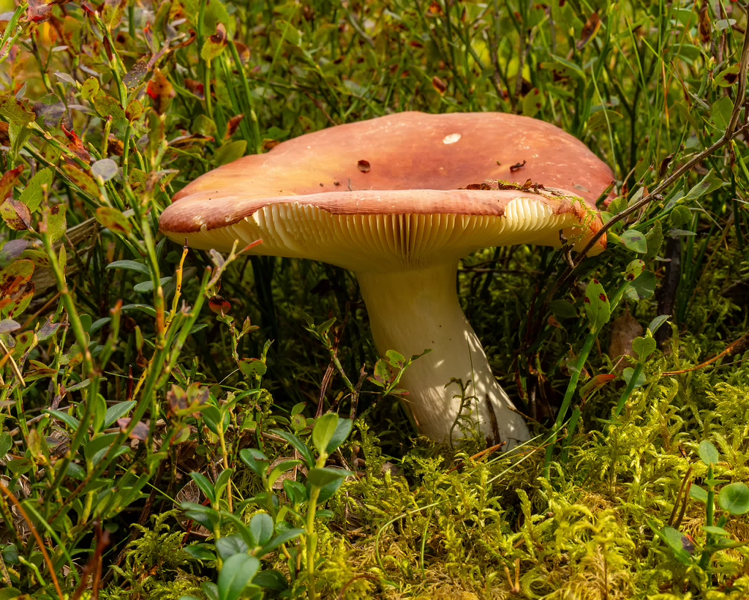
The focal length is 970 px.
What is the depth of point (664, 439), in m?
0.226
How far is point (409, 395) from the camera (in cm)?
24.8
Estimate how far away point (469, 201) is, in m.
0.200
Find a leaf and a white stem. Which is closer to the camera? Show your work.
Leaf: pixel (597, 305), depth ~ 20.6 cm
White stem: pixel (450, 355), depth ~ 25.0 cm
Comparison: 20.6 < 25.0
Answer: leaf
